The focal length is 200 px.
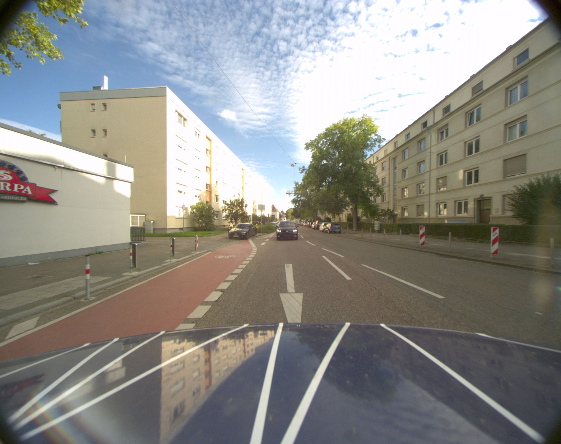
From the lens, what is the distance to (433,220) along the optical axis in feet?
81.9

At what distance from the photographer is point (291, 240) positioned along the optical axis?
17.5 metres

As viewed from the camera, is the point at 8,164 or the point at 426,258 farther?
the point at 426,258

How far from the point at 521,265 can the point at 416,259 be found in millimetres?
3100

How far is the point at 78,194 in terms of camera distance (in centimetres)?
810

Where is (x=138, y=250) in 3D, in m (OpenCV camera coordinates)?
(-8.00, 1.46, 11.04)

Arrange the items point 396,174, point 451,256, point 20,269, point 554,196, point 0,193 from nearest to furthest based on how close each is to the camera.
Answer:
point 0,193 < point 20,269 < point 451,256 < point 554,196 < point 396,174

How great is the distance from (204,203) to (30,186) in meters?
19.3

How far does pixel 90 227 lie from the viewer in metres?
8.57

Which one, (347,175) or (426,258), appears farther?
(347,175)

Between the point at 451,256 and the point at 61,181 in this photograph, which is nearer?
the point at 61,181

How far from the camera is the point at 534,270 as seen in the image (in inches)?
248

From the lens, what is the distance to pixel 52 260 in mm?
7281

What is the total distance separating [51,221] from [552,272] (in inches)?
659

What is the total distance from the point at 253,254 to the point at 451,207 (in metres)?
24.0

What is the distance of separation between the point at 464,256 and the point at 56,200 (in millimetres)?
16760

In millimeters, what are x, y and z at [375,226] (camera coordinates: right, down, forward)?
(11822, 259, 24897)

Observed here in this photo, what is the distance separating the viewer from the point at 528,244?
10.6 m

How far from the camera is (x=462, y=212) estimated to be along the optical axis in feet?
69.3

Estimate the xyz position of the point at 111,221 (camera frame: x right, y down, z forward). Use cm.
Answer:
(-820, -13, 951)

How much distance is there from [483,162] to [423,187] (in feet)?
28.5

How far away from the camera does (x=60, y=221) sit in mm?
7495

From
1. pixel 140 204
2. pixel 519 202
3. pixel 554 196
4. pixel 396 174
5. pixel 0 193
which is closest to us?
pixel 0 193
